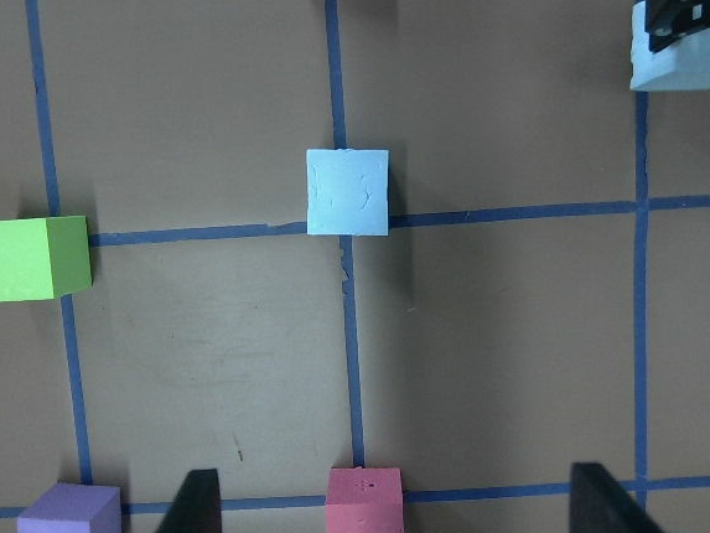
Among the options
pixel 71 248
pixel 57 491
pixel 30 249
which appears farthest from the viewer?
pixel 57 491

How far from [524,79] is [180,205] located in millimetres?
293

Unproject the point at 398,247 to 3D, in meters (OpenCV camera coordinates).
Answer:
(0.035, -0.016, 0.471)

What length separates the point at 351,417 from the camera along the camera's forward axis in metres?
0.49

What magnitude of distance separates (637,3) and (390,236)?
260 mm

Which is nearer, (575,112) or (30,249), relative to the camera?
(30,249)

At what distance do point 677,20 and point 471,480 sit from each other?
374 mm

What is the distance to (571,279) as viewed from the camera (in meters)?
0.47

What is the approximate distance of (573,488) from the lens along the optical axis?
14.5 centimetres

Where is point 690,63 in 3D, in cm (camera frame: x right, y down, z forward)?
(22.2, -13.4, 38.3)

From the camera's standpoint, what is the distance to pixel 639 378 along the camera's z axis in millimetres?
478

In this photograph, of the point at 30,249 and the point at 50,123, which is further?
the point at 50,123

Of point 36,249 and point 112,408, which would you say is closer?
point 36,249

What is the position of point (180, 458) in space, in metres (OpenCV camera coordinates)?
(-0.151, 0.166, 0.494)

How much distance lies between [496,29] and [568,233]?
6.73 inches

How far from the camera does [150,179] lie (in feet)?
1.54

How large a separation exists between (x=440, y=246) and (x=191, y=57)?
250 millimetres

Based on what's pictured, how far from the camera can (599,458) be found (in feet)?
1.59

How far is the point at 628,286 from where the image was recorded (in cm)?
47.0

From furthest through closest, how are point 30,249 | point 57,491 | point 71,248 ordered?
point 57,491 → point 71,248 → point 30,249

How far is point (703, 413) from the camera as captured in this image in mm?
480

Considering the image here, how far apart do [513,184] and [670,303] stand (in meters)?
0.16

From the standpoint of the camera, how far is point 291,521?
0.50 m
